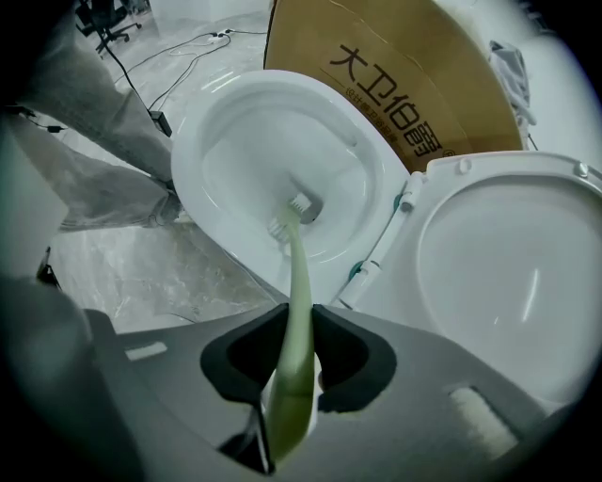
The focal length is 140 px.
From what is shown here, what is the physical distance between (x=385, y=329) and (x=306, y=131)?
358 mm

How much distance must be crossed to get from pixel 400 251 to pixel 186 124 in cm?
36.4

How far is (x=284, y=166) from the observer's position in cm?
31.9

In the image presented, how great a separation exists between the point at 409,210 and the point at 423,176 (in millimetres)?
77

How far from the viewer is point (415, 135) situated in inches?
9.63

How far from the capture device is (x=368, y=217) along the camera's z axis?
0.789 feet

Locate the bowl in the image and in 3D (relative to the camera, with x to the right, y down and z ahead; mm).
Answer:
[226,131], at (-140, -201, 218)

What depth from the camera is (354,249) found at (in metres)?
0.227

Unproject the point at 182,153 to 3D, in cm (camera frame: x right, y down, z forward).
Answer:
(-16.6, -11.8, 15.2)

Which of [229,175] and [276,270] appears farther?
[229,175]

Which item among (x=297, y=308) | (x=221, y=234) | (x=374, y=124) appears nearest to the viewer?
(x=297, y=308)

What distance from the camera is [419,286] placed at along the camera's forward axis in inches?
4.56

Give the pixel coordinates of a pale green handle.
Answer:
(295, 274)

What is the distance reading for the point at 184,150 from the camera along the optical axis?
0.153 metres

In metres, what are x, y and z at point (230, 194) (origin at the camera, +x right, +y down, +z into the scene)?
(-0.125, -0.077, 0.240)

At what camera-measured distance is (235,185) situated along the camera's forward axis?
0.246 metres

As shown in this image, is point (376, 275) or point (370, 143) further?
point (370, 143)

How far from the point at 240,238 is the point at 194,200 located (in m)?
0.083

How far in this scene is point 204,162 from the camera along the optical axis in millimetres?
210
